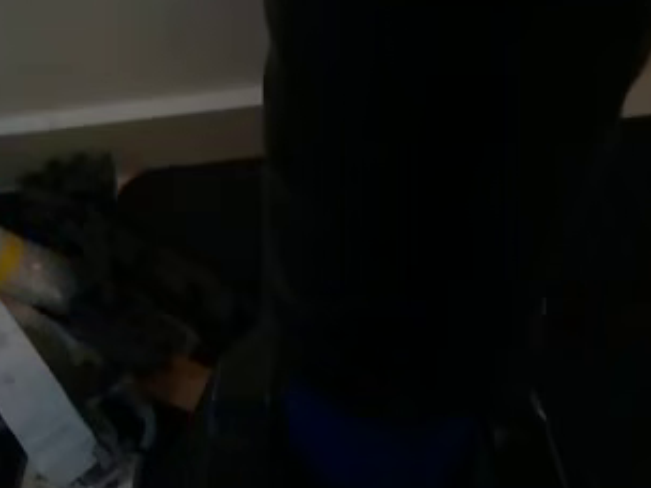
Which one is deeper in the image, point [86, 401] or point [230, 157]? point [230, 157]
If I'm looking through this camera, how far away is point [371, 486], in cm? Digits only. 7.8
Work out how far point [86, 401] is from point [84, 356]. (Unit: cm) Digits only. 3.5
Is point [84, 356] less than 100 cm away from where the picture was taken? (Y/N) Y.
Depth reading at point [118, 138], in cm? Digits only. 73.5
depth of point [99, 249]
(Unit: cm) Digits only. 71.9
Let me know the depth of point [24, 221]. (Unit: cm) Digits only. 72.8
